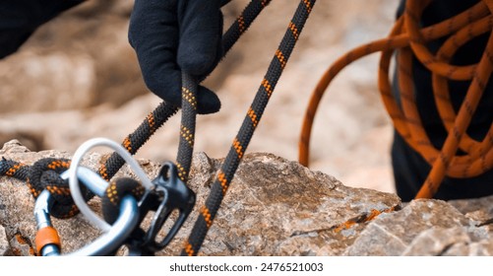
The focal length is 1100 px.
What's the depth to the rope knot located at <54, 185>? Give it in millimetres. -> 746
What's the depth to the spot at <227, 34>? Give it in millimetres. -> 856
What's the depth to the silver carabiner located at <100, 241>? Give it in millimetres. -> 673
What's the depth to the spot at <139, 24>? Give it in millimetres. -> 808
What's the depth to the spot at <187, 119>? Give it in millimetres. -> 779
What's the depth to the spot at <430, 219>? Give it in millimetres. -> 778
